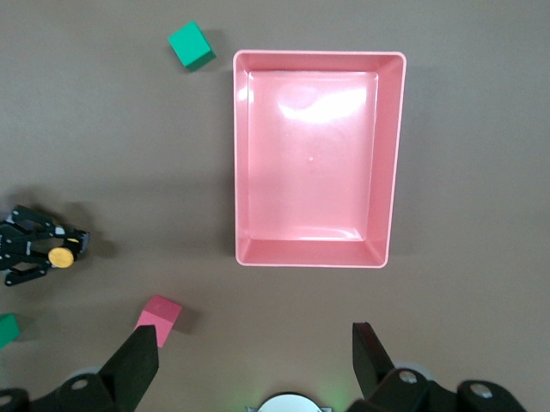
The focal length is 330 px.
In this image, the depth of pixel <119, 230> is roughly 24.9 inches.
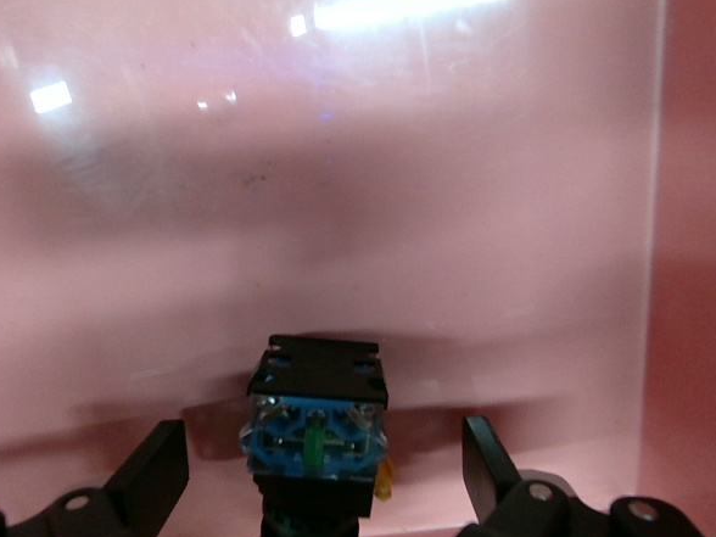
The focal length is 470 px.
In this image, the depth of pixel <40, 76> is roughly 4.7 inches.
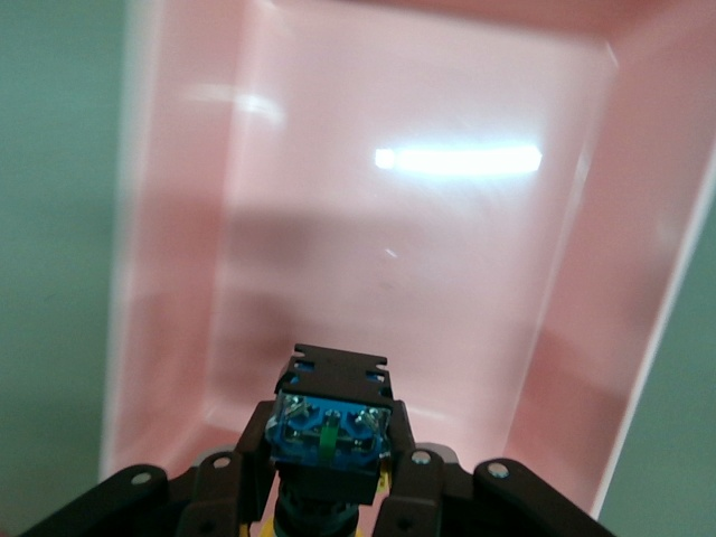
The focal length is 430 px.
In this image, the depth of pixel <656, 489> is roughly 12.0 inches.
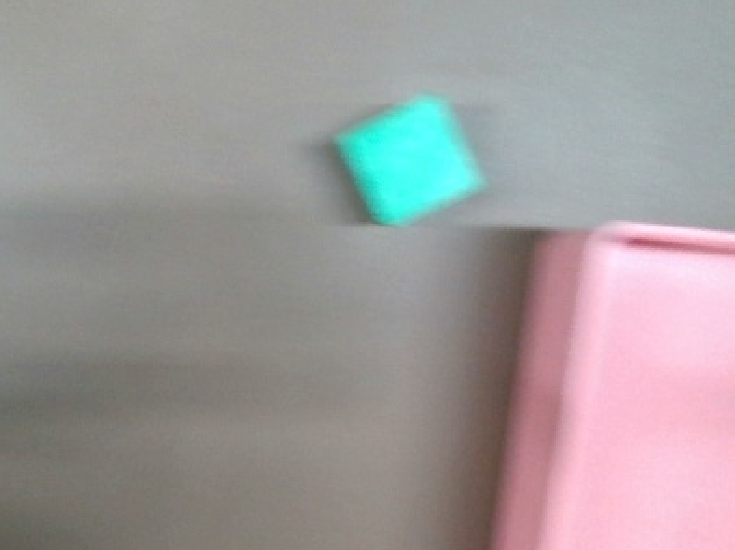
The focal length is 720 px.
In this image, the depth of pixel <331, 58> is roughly 15.5 inches.
